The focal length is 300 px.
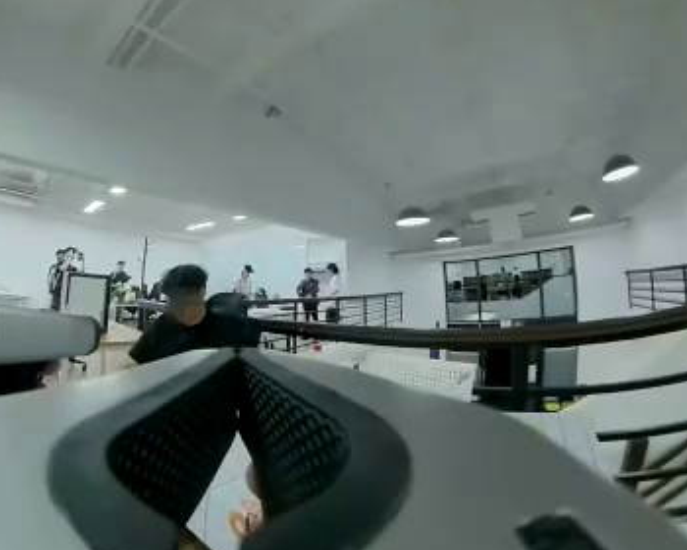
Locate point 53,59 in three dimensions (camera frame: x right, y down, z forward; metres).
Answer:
(-2.490, -1.861, 1.288)

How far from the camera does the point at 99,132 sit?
1.847 meters

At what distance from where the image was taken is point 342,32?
2279mm

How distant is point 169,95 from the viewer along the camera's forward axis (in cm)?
236.5

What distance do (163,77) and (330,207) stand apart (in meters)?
3.455

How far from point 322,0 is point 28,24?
2.803 m

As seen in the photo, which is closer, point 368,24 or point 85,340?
point 85,340

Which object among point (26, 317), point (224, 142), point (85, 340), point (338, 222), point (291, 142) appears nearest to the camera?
point (26, 317)

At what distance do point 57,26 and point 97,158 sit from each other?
53.91 inches

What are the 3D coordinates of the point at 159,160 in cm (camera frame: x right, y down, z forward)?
(-187.0, -115.9, 246.5)

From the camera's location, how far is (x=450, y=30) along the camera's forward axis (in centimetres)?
238.2

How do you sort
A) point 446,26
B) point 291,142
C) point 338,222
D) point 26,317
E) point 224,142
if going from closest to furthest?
1. point 26,317
2. point 446,26
3. point 224,142
4. point 291,142
5. point 338,222

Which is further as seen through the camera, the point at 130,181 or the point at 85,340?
the point at 130,181

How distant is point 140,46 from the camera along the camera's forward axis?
1.663m

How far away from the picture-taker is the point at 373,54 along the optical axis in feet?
8.639

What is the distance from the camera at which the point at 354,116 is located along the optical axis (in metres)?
3.773

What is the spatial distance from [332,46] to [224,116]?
5.123 feet

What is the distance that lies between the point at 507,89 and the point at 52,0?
5.113 meters

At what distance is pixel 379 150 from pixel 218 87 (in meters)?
2.880

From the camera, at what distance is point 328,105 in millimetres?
3458

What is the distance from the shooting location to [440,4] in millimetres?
2059

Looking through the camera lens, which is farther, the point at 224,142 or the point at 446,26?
the point at 224,142

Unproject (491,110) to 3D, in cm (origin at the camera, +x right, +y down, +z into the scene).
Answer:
(222.2, -213.1, 377.9)
